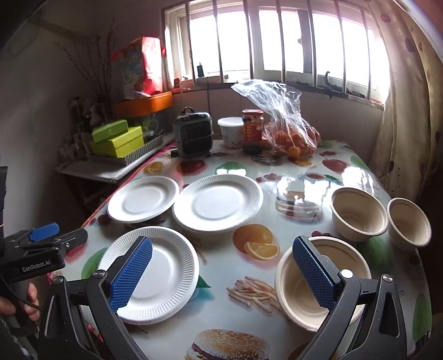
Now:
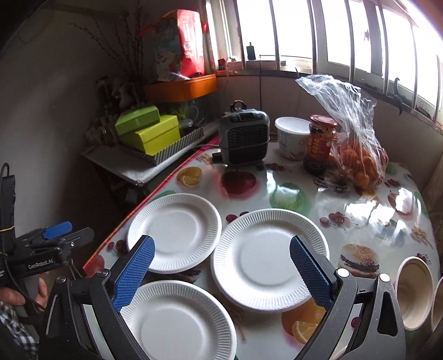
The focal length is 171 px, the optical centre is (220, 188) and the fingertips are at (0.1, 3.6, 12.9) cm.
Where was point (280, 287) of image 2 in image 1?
[227, 217]
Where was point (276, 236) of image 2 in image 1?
[222, 190]
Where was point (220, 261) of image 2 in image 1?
[179, 208]
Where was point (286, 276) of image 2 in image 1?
[232, 210]
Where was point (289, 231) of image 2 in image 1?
[233, 186]
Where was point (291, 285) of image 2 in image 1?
[235, 215]
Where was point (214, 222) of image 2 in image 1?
[174, 188]
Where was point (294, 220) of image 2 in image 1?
[234, 178]
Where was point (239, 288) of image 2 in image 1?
[195, 222]
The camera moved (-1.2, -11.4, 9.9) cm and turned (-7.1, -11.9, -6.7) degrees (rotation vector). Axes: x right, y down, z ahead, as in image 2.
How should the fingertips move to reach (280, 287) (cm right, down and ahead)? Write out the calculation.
Same point in image 1: (227, 217)
Lens distortion: too large to triangulate
Depth by eye ≈ 19.4 cm
Right of the camera ≈ 8.1 cm
Down from the camera ≈ 13.6 cm
Offset = (right, down, depth) - fingertips = (8.1, 13.6, 19.4) - (0.1, 3.6, 12.9) = (8.0, 10.0, 6.5) cm
Would the fingertips close on that exact spot? no
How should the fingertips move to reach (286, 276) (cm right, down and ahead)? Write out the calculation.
Same point in image 1: (232, 210)
Lens distortion: too large to triangulate
Depth by eye ≈ 20.5 cm
Right of the camera ≈ 9.3 cm
Down from the camera ≈ 12.5 cm
Offset = (right, down, depth) - fingertips = (9.3, 12.5, 20.5) - (0.1, 3.6, 12.9) = (9.2, 8.9, 7.6) cm
Would the fingertips close on that exact spot? no
